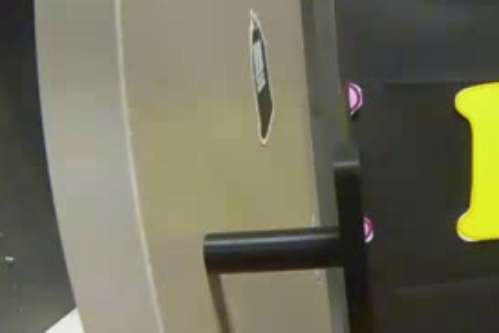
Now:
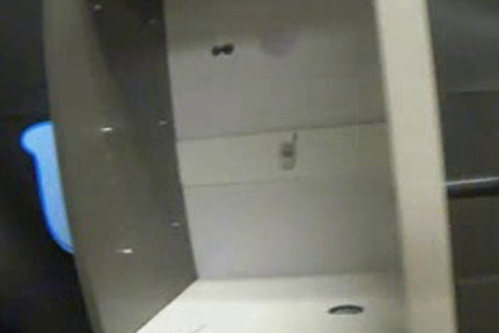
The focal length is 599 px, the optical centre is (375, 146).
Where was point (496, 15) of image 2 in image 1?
[439, 2]
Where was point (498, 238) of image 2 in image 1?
[432, 244]
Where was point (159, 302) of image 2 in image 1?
[51, 317]
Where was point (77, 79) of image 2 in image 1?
out of view
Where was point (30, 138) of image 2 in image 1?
out of view
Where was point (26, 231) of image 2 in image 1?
out of view
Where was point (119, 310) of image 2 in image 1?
out of view
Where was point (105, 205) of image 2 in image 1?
out of view
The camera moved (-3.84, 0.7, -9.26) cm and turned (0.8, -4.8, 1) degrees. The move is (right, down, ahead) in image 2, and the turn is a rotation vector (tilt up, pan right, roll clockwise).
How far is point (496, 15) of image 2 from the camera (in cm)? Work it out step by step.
Same point in image 1: (439, 2)
Lens distortion: too large to triangulate
Depth by eye ≈ 107.7 cm
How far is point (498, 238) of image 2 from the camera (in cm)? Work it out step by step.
Same point in image 1: (432, 244)
Lens distortion: too large to triangulate
Depth by eye ≈ 111.9 cm
